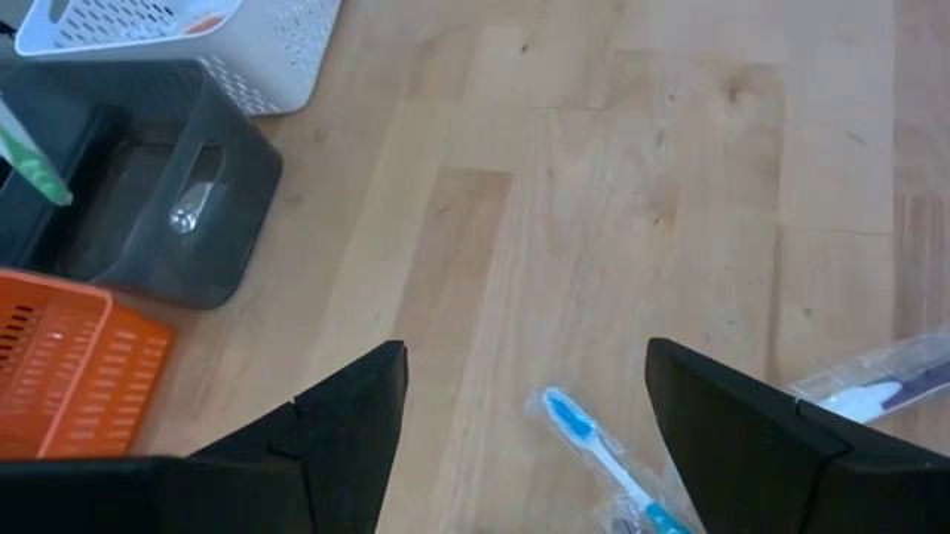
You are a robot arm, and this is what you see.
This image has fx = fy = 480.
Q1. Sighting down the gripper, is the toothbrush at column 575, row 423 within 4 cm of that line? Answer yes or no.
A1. No

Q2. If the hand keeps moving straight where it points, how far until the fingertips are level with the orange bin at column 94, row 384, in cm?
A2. Around 12.7 cm to go.

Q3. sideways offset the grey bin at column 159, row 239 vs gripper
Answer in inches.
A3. 7.0 in left, roughly.

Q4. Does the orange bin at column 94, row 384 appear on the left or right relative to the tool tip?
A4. The answer is left.

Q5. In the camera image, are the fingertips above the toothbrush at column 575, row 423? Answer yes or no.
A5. Yes.

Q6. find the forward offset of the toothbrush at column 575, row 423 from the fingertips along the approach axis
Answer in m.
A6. Around 0.085 m to go.

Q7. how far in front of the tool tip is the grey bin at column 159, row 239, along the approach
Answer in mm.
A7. 145 mm along the approach axis.

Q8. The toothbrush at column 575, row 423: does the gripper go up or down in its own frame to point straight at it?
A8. Go down.

